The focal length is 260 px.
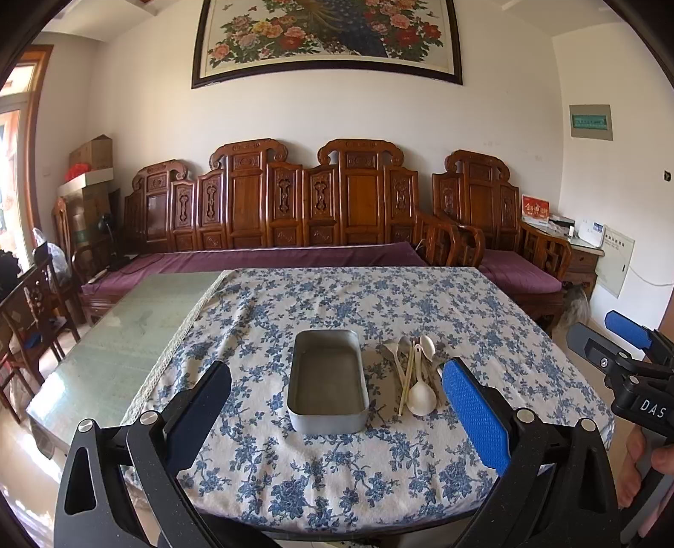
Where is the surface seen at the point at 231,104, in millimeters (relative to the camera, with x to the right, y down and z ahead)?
(-682, -1116, 1350)

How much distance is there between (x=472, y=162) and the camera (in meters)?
1.466

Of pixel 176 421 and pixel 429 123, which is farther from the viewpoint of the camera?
pixel 429 123

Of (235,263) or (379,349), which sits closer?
(379,349)

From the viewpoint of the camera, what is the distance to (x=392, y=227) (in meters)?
1.561

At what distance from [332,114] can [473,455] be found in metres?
1.708

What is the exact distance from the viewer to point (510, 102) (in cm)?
130.2

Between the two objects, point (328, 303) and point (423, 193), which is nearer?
point (328, 303)

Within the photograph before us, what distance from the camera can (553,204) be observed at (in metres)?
1.544

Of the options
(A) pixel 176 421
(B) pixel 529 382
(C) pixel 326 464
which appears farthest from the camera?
(B) pixel 529 382

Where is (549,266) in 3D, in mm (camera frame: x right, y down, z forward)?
(1301, -67, 1214)

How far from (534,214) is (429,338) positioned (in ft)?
5.582

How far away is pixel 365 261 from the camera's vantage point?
1313mm

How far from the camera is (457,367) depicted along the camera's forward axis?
0.331 ft

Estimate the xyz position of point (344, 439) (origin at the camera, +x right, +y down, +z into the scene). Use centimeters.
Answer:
(1.1, 25.0, 34.1)

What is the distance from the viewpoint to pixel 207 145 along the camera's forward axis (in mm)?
1443

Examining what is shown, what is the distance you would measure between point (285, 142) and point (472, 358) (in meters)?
1.529

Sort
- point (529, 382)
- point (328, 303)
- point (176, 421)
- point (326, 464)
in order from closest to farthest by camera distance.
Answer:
point (176, 421) < point (326, 464) < point (529, 382) < point (328, 303)

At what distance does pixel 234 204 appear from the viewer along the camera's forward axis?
152.1 cm

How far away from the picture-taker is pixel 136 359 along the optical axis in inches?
18.31

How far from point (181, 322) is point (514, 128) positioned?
225.0 centimetres

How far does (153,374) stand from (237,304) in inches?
12.72

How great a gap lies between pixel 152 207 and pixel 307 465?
192.2 centimetres
